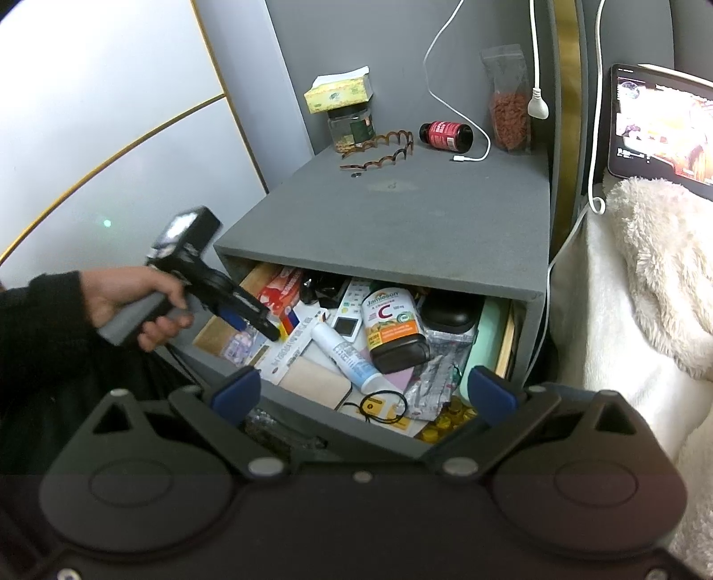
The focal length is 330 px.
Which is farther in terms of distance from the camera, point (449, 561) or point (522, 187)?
point (522, 187)

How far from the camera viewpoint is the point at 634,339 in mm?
223

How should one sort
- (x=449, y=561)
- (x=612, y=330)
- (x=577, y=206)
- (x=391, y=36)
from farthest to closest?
(x=391, y=36) > (x=577, y=206) > (x=612, y=330) > (x=449, y=561)

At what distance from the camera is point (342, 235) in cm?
40.9

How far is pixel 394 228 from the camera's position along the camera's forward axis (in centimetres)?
39.4

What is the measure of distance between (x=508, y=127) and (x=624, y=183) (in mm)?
234

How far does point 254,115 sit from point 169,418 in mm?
824

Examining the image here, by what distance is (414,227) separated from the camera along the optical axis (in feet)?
1.268

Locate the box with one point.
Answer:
(294, 341)

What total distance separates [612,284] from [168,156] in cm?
69.2

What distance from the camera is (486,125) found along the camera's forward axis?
54.9 cm

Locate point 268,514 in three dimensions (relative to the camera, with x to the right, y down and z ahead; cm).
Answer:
(-1.5, 3.5, 4.1)

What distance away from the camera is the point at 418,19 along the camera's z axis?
1.487 feet

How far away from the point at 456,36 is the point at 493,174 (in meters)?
0.286

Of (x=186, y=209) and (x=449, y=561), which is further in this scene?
(x=186, y=209)

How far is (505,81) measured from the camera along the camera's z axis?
0.431 m

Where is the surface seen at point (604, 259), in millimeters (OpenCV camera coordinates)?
(270, -32, 299)

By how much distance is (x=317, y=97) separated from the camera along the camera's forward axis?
55.1cm
